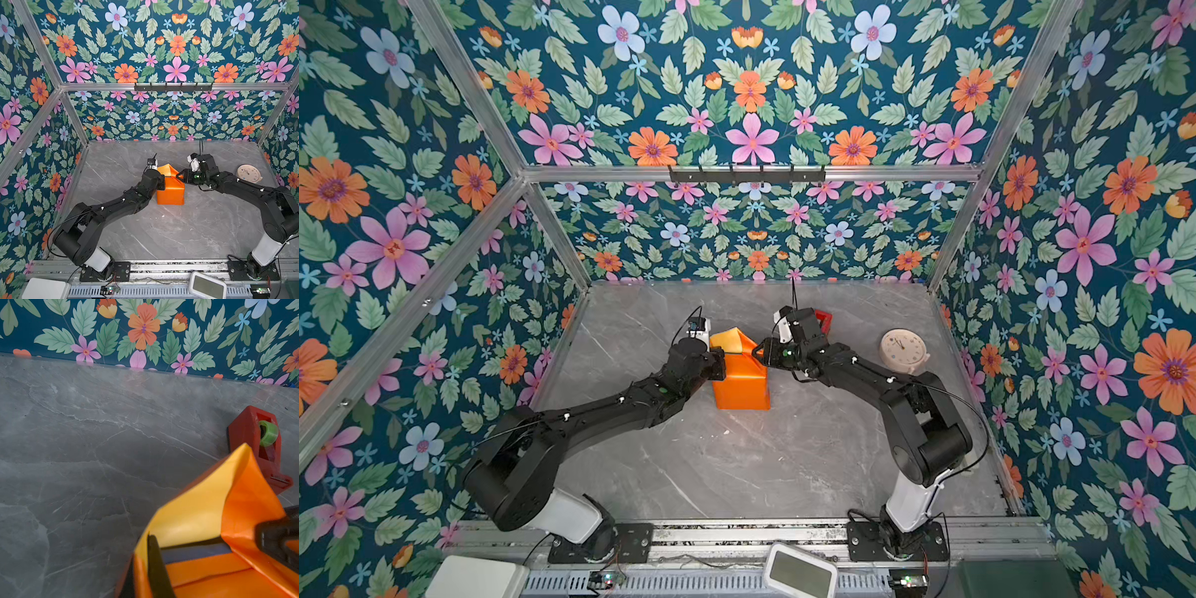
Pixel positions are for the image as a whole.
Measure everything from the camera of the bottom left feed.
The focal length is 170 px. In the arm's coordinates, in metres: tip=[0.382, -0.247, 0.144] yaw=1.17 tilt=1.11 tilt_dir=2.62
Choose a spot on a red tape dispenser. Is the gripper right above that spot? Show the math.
Red tape dispenser: pixel (253, 433)
Spot straight below the gripper: (120, 565)
Gap right in the image ≈ 0.203 m
Gap up in the image ≈ 0.173 m
Image right, in the arm's axes = (cos(yaw), sin(yaw)) = (cos(1.17), sin(1.17)) = (0.390, 0.921)
Image up, in the arm's axes = (-sin(yaw), cos(yaw)) = (-0.921, 0.390)
Move = gap right × image right + gap up × image up = 0.203 × (0.390, 0.921) + 0.173 × (-0.921, 0.390) = (-0.080, 0.254) m
New position = tip + move = (0.382, -0.247) + (-0.080, 0.254) = (0.302, 0.007) m
Distance to move = √((-0.080)² + 0.254²) = 0.266 m
Lined up (within 0.02 m)? 0.266 ≥ 0.02, so no
